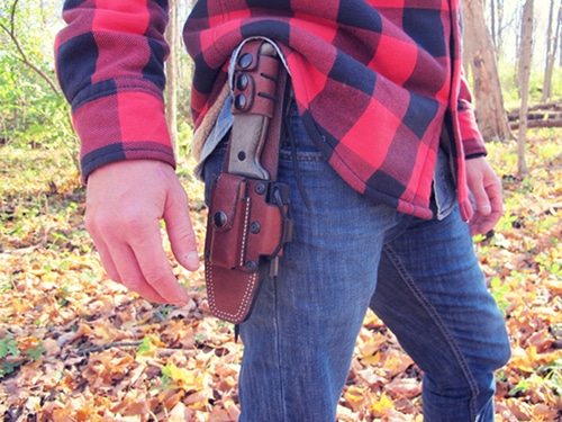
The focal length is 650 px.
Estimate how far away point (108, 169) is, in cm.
65.1
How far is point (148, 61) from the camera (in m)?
0.699
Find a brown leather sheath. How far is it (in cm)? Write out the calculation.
Pixel: (247, 188)
Edges: (232, 321), (265, 42)
Span in the image = √((265 - 232)² + (321 - 42)²) = 281 px
Physical span ≈ 30.0 cm
Distance from the camera = focal length × physical span / span in the image = 650 × 30.0 / 281 = 69.4 cm
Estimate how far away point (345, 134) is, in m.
0.690
